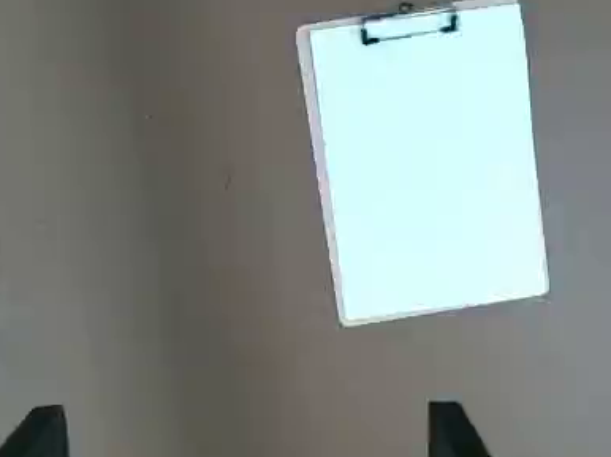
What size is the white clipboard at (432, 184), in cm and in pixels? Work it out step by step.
Real span ~ 30.4 cm
Opposite edges: (406, 13), (451, 309)
Apparent span = sqrt((451 - 406)**2 + (309 - 13)**2) = 299 px
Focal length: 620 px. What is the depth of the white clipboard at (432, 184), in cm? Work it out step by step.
Depth = focal length * real span / apparent span = 620 * 30.4 / 299 = 63.0 cm
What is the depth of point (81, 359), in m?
0.63
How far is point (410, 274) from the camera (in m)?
0.63
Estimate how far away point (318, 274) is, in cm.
62.9
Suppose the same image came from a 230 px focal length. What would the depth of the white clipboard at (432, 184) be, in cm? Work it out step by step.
Depth = focal length * real span / apparent span = 230 * 30.4 / 299 = 23.4 cm
